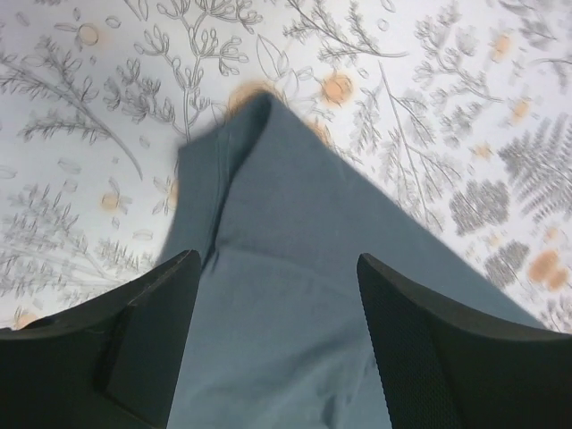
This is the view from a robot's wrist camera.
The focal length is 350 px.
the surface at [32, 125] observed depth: 18.2 cm
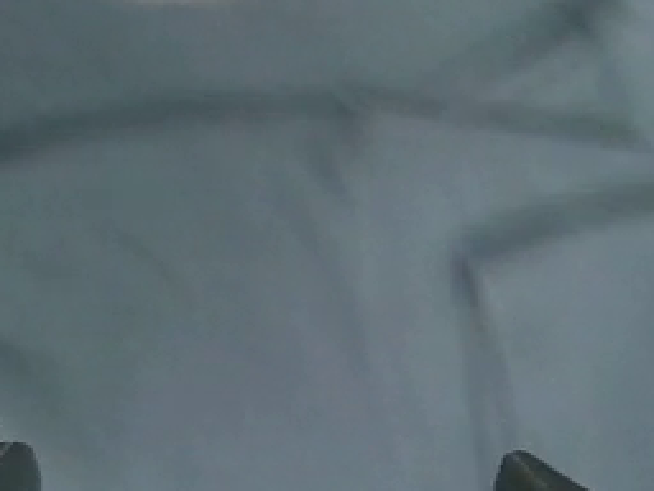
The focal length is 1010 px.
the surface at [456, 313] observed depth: 23.5 cm
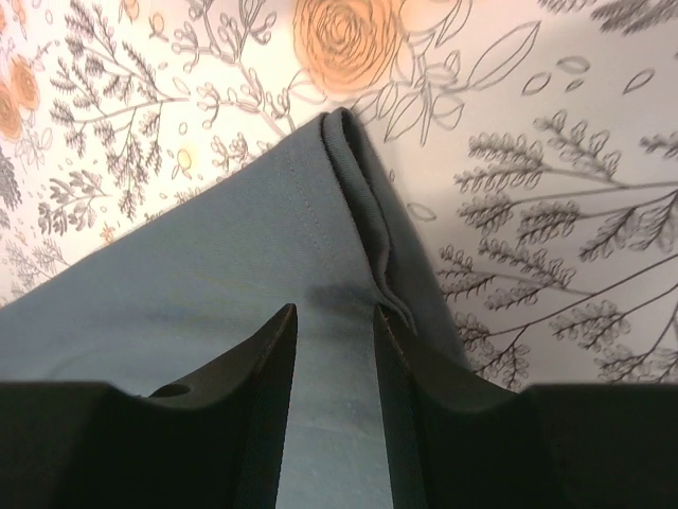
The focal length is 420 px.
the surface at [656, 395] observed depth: 3.3 cm
